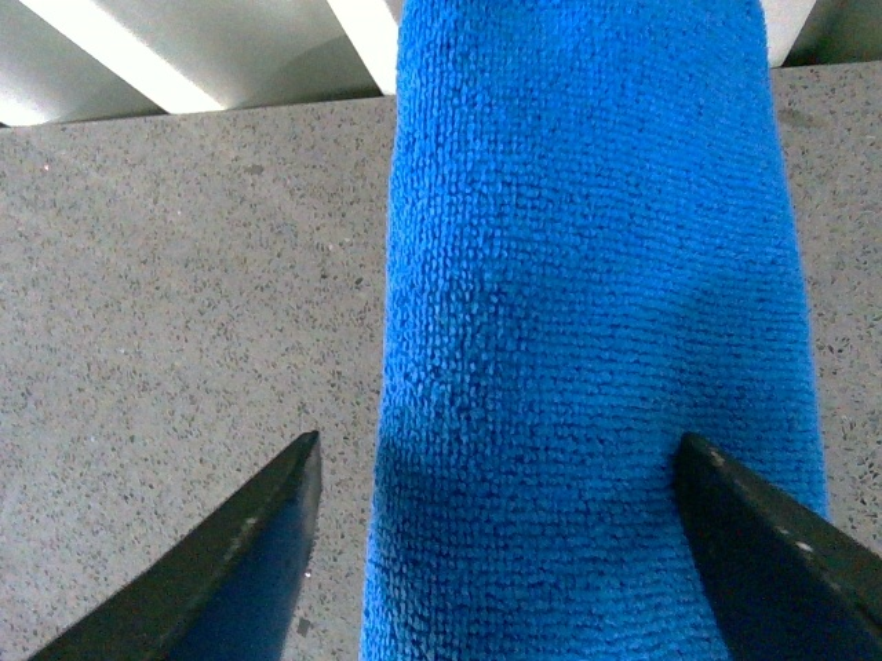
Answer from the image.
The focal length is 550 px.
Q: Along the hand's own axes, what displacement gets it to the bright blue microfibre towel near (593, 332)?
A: 1.8 centimetres to the right, 2.2 centimetres up, 0.7 centimetres forward
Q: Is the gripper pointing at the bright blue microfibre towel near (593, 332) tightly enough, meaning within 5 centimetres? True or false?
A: True
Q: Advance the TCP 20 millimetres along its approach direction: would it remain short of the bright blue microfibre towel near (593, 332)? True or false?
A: False
